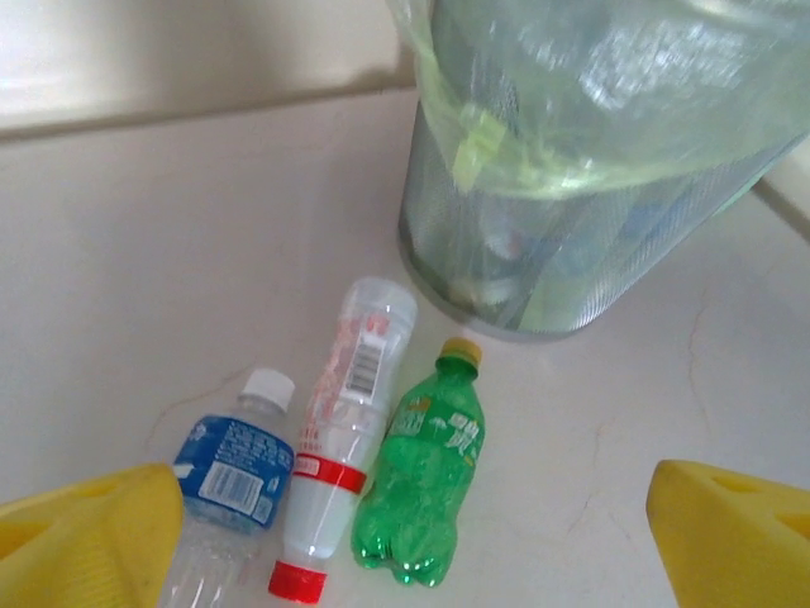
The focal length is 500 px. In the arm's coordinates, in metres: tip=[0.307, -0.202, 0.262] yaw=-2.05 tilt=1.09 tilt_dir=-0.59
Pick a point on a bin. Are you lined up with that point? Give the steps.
Bin: at (595, 242)
Going straight down, the gripper lands at: (327, 606)
Offset right in the image ≈ 0.139 m
Offset up in the image ≈ 0.184 m
Image right, in the arm's axes = (cos(yaw), sin(yaw)) = (cos(-2.05), sin(-2.05)) = (-0.461, -0.887)
Image up, in the arm's axes = (-sin(yaw), cos(yaw)) = (0.887, -0.461)
Move = offset right * image right + offset up * image up = 0.139 * (-0.461, -0.887) + 0.184 * (0.887, -0.461) = (0.099, -0.208) m
Target = tip + move = (0.307, -0.202) + (0.099, -0.208) = (0.406, -0.410) m
Length of the move = sqrt(0.099^2 + (-0.208)^2) = 0.230 m
Lined up (within 0.02 m)? 0.230 >= 0.02, so no
